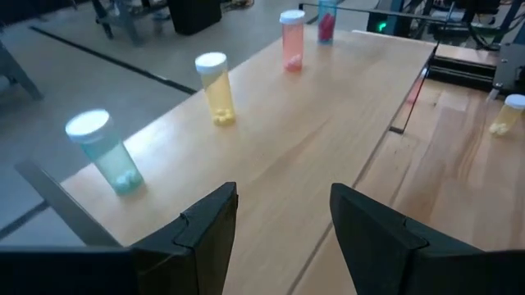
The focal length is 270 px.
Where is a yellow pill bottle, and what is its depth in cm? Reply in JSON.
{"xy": [210, 62], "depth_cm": 21.6}
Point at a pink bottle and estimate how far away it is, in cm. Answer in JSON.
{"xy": [292, 16], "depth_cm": 28.9}
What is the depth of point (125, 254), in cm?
3.4
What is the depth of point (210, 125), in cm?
25.5
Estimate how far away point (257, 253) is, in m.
0.162
